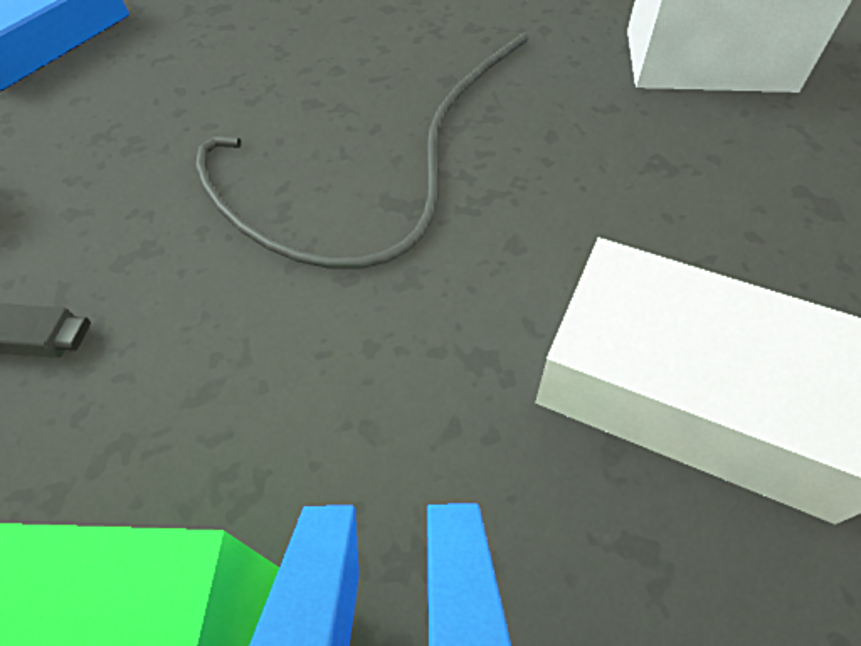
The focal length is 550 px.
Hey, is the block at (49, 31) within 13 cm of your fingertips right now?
No
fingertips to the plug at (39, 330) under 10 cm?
No
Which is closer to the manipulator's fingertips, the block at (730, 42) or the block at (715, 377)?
block at (715, 377)
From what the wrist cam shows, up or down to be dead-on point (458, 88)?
up
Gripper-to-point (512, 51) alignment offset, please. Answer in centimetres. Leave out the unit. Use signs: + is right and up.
(5, 11)
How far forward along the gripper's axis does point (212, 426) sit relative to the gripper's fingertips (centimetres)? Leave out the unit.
6
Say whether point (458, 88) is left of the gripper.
No
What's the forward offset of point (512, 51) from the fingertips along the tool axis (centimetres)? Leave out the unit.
21
